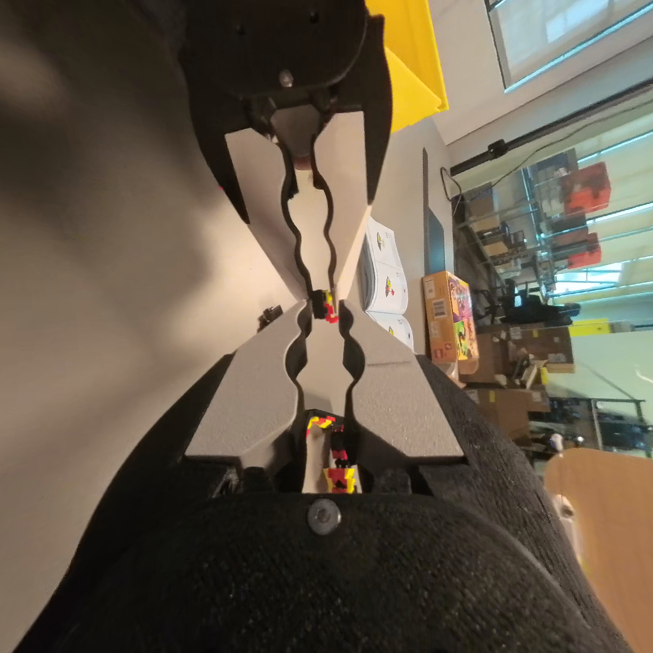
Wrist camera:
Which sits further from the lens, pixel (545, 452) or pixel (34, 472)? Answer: Pixel (545, 452), it's more distant.
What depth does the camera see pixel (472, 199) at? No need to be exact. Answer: Around 3.4 m.
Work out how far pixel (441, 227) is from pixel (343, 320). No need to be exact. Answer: Estimated: 0.6 m.
